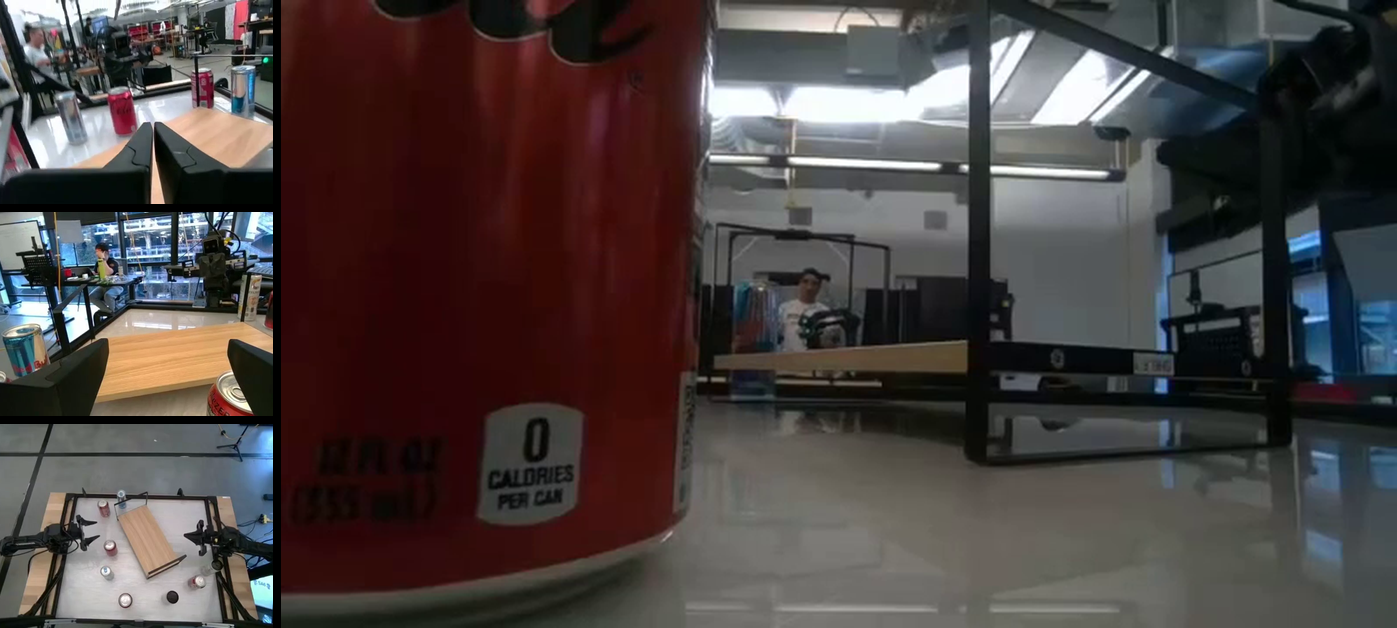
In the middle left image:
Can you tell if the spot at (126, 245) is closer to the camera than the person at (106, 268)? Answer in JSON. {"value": false}
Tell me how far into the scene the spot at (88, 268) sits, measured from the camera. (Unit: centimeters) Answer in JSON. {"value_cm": 265.5}
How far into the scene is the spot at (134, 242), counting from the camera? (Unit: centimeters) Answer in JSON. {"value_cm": 321.2}
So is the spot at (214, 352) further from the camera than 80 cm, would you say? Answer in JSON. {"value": false}
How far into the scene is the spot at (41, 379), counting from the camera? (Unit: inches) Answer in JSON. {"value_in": 2.5}
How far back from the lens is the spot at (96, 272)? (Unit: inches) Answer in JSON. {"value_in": 102.5}
